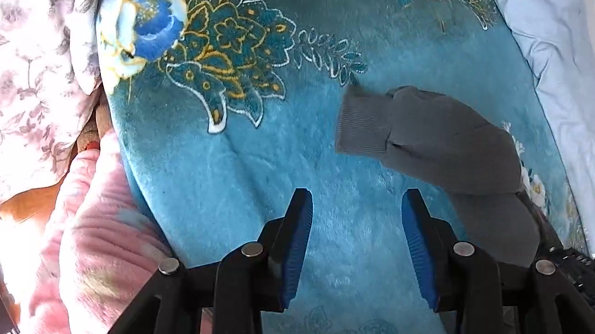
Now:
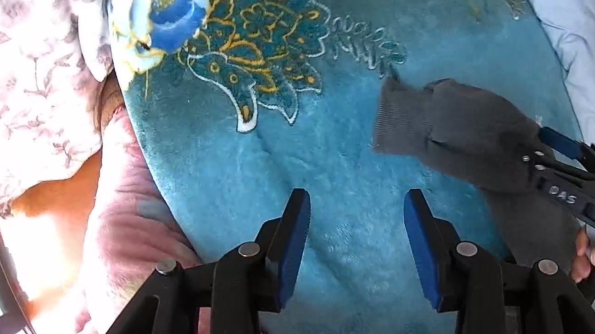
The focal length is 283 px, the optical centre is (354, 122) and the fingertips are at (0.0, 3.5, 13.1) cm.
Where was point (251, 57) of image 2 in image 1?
[222, 66]
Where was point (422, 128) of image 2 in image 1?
[382, 132]
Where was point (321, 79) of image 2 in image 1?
[285, 86]
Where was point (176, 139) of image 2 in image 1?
[154, 139]
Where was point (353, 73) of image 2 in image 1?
[316, 82]
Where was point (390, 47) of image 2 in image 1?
[352, 57]
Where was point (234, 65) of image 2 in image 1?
[207, 73]
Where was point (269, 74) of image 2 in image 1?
[237, 82]
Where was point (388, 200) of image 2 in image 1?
[347, 199]
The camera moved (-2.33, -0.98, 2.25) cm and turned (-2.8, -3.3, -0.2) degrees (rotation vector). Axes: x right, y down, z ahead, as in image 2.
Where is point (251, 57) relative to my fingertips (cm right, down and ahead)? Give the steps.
Same point in image 1: (222, 66)
Lens distortion: too large to triangulate
Depth ≈ 23.9 cm
Right of the camera ≈ -9.3 cm
Down from the camera ≈ -5.9 cm
From the fingertips = (right, down, depth) - fingertips = (-9.3, -5.9, 23.9) - (0.0, 3.5, 13.1) = (-9.3, -9.4, 10.8) cm
If I closed now, would that point be between the fingertips? no
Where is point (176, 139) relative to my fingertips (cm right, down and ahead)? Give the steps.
Same point in image 1: (154, 139)
Lens distortion: significant, but it mostly cancels in the depth
Without the rotation = (154, 139) rotated by (2.8, 3.3, 0.2) degrees = (178, 124)
Disparity in y = 124 - 139 = -15 px
Pixels from centre = 124 - 122 = 2 px
Depth = (focal length · move down - pixels from centre · move ahead) / disparity = (283 · (-0.98) - 2 · 2.25) / (-15) = (-277.34 - 4.5) / (-15) = -281.84 / (-15) = 18.8 cm
Right of the camera ≈ -13.8 cm
Down from the camera ≈ 1.4 cm
From the fingertips = (right, down, depth) - fingertips = (-13.8, 1.4, 18.8) - (0.0, 3.5, 13.1) = (-13.8, -2.1, 5.7) cm
If I closed now, would that point be between the fingertips? no
